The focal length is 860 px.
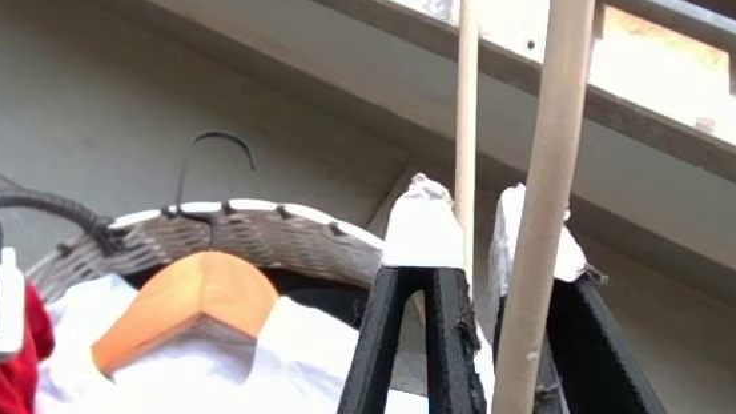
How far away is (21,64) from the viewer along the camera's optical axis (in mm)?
1059

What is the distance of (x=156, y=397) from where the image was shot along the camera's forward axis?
0.520 metres

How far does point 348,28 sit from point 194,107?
0.301 m

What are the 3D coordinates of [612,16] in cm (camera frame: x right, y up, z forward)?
(18.3, 14.2, 64.6)

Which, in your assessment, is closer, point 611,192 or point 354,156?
point 611,192

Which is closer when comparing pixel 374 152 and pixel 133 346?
pixel 133 346

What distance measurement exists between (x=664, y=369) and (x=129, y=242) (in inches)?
19.83

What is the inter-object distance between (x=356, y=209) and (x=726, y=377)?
0.398 m

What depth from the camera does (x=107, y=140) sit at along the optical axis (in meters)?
0.998

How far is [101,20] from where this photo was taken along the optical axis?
1.064 meters

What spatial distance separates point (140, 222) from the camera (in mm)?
572

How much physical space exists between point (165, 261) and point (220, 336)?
0.087 meters

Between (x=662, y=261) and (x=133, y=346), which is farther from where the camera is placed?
(x=662, y=261)

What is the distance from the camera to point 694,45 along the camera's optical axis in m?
0.621

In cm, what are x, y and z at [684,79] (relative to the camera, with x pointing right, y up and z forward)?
(22.5, 9.1, 61.2)

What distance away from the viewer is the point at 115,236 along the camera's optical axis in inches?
22.81

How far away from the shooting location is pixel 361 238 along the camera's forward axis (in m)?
0.529
